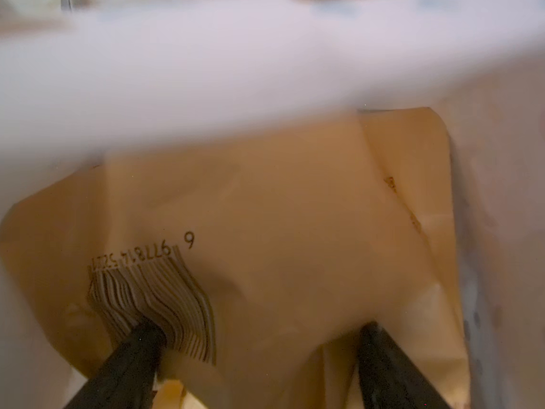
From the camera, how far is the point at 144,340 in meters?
0.090

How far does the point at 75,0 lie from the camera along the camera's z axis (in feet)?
0.776

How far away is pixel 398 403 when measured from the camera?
0.253 ft

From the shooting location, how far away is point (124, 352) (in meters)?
0.081

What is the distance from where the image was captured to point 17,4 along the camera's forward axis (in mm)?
249

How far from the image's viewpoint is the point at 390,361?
8.3cm

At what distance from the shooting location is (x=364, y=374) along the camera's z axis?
0.098 m

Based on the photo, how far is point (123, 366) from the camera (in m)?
0.078

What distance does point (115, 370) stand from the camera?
0.249 ft
